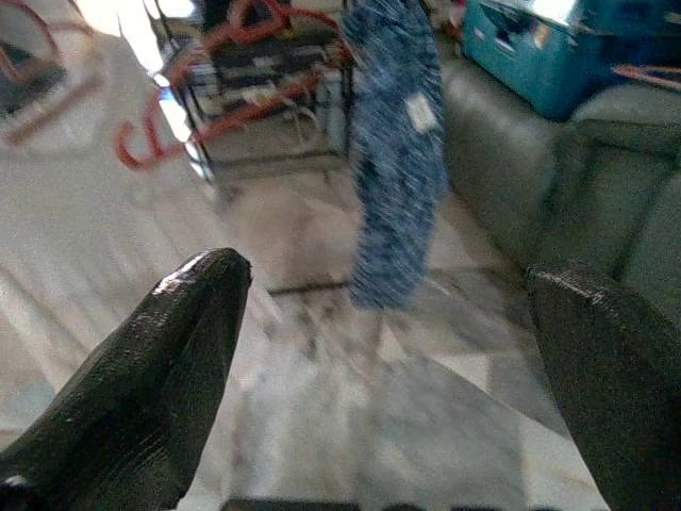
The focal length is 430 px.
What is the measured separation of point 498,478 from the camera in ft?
2.633

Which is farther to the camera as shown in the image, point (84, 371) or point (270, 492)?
point (270, 492)

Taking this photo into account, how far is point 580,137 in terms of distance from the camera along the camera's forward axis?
0.843 metres

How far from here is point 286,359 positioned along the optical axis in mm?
992

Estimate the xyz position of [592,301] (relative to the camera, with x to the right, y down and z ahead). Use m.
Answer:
(0.048, 0.009, 0.082)

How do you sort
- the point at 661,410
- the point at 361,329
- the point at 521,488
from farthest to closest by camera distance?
the point at 361,329 → the point at 521,488 → the point at 661,410

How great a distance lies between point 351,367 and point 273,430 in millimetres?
215

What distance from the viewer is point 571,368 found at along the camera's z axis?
0.081 metres

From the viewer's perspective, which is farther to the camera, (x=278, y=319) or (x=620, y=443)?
(x=278, y=319)

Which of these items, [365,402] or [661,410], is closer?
[661,410]

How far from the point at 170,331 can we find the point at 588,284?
81 millimetres

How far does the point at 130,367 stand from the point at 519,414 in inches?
37.96

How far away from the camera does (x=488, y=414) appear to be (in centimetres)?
88.4

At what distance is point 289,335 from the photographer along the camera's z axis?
103.9 cm

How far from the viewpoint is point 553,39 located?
0.892m

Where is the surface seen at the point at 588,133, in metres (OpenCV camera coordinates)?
(0.482, -0.232, 0.830)

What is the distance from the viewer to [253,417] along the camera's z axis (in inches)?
35.12

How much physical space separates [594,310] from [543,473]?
892 millimetres

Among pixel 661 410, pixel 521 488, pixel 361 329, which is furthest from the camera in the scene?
pixel 361 329

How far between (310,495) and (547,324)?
83.4 centimetres

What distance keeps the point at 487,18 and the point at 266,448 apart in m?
1.181

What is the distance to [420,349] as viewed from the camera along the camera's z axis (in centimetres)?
99.8

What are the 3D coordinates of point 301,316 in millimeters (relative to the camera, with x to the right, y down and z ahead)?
(-99, 161, 1081)
